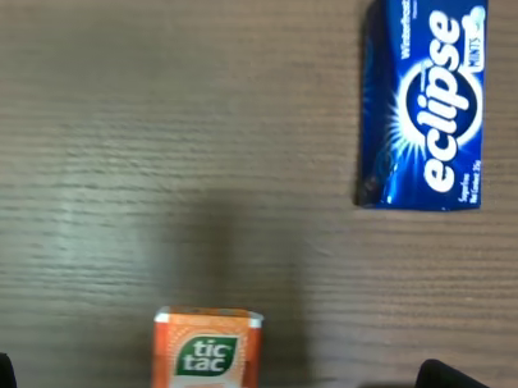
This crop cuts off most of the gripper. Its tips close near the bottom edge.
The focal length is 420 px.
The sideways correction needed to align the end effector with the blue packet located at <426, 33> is seventy millimetres to the right.
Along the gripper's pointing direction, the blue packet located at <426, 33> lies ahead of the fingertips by ninety-two millimetres.
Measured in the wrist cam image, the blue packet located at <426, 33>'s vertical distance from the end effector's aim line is seventy-two millimetres up.
